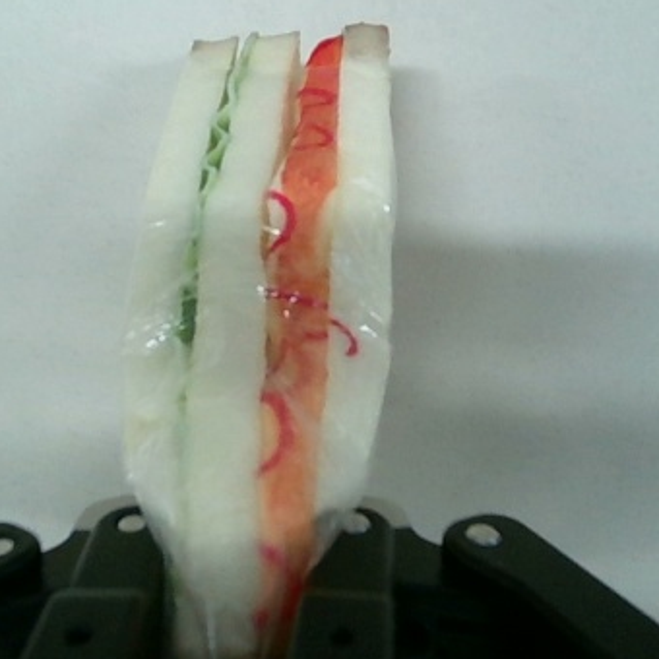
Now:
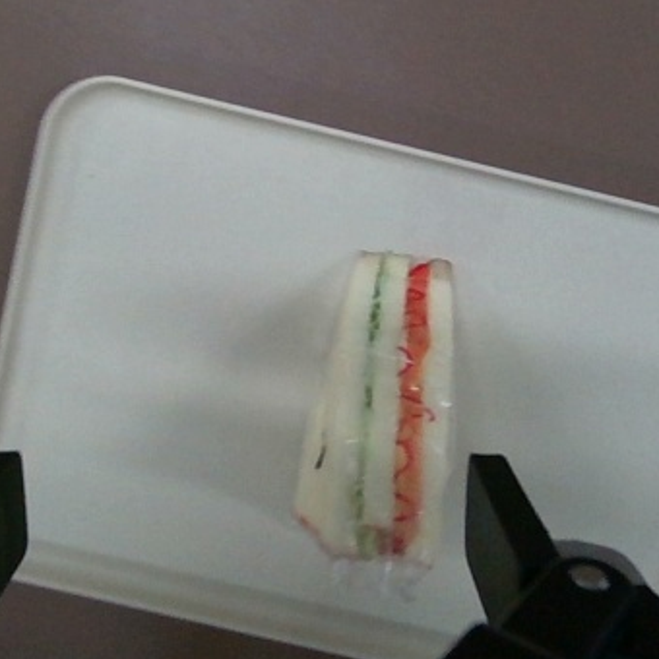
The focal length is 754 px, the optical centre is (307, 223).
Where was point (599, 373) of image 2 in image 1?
[634, 201]
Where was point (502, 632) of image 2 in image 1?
on the gripper
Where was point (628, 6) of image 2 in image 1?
out of view
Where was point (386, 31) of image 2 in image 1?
out of view
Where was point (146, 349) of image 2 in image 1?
out of view
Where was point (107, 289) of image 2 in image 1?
out of view
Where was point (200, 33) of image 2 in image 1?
out of view
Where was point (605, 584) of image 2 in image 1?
on the gripper
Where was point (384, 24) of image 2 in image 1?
out of view
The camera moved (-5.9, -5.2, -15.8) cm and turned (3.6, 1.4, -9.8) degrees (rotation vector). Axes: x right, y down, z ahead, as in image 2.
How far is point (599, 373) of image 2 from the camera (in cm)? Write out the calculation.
In image 1: (634, 201)
Lens distortion: small
Without the rotation = (634, 201) rotated by (-3.6, -1.4, 9.8) degrees = (608, 302)
Shift in y = 302 - 373 = -71 px
Pixels from centre = 302 - 223 = 79 px
Depth = (focal length * move down - pixels from centre * move ahead) / shift = (754 * (-5.2) - 79 * (-15.8)) / (-71) = (-3920.8 - (-1248.2)) / (-71) = -2672.6 / (-71) = 37.6 cm
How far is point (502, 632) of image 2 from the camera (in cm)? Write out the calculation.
In image 1: it moves with the camera, so can't triangulate
Estimated depth ≈ 8.8 cm
